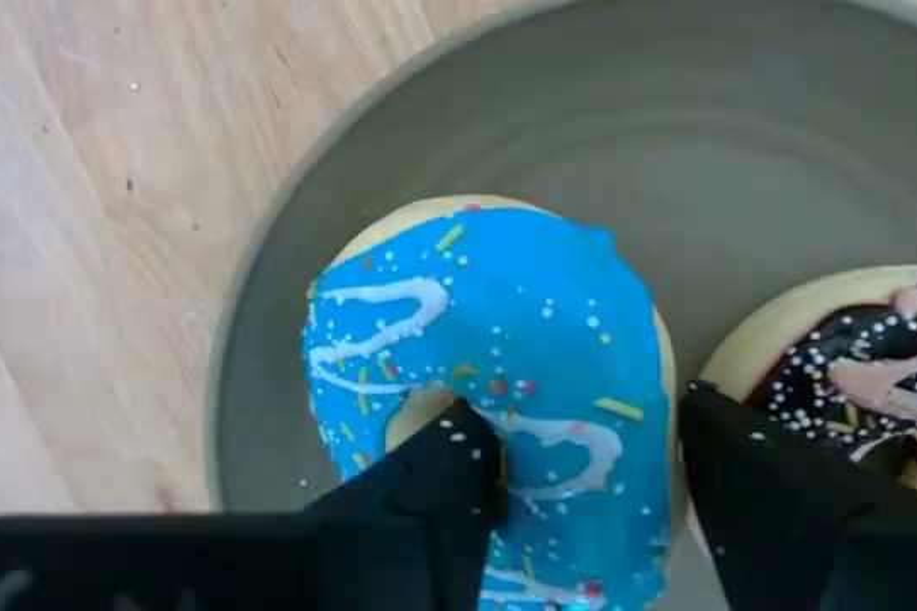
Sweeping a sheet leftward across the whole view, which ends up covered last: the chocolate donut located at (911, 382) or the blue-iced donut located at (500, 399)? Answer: the blue-iced donut
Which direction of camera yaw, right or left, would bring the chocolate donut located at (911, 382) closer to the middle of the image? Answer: right
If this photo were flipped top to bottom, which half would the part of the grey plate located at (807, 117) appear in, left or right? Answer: right
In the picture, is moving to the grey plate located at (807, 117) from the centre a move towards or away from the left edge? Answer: away from
